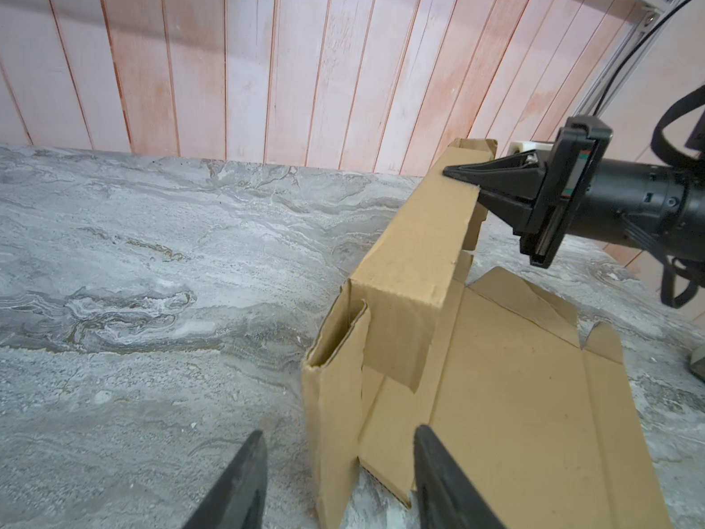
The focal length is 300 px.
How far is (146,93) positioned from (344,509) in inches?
20.85

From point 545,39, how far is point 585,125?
53.5cm

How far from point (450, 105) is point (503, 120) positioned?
0.494 ft

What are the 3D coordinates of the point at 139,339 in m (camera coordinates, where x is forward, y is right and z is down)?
(0.253, -0.186, 0.062)

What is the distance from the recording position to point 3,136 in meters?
0.390

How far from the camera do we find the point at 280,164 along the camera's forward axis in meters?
0.543

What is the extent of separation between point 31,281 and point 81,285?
4.0cm

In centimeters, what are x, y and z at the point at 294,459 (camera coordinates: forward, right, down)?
(22.1, -4.4, 13.8)

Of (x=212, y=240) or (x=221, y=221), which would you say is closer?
(x=212, y=240)

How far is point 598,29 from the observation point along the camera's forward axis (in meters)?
0.624

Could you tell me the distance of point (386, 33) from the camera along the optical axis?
493 mm

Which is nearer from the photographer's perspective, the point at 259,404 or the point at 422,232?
the point at 422,232

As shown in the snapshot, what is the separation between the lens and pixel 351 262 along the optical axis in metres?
0.404

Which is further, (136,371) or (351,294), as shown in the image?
(136,371)

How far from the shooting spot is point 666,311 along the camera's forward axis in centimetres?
54.1

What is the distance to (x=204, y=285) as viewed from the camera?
0.312 m

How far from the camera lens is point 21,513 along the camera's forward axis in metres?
0.163

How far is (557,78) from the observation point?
2.165ft

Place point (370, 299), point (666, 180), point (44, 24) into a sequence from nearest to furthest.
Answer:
point (370, 299) < point (666, 180) < point (44, 24)

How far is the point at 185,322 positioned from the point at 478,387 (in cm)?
29.6

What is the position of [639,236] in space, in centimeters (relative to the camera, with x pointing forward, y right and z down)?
(22.2, 20.1, -1.8)

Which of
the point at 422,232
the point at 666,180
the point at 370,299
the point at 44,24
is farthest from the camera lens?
the point at 44,24

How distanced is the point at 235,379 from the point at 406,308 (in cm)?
18.1
